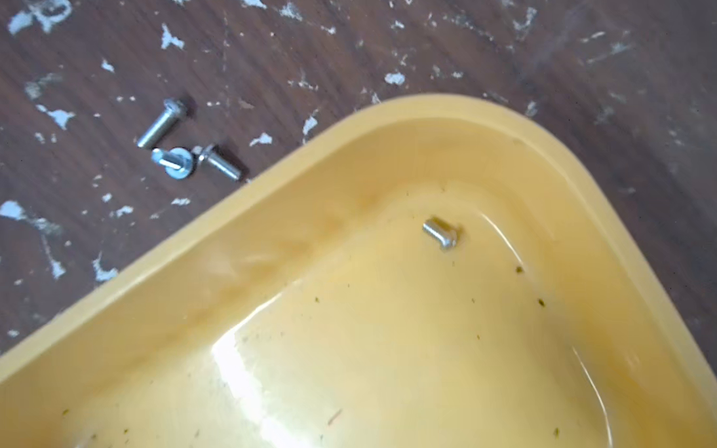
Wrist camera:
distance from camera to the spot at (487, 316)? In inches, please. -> 6.6 in
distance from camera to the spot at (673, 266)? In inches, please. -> 6.2 in
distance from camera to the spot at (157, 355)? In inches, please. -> 7.3 in
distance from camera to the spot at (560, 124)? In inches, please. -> 6.7 in
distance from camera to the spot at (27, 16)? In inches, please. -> 8.5 in
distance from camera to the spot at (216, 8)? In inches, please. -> 7.9 in
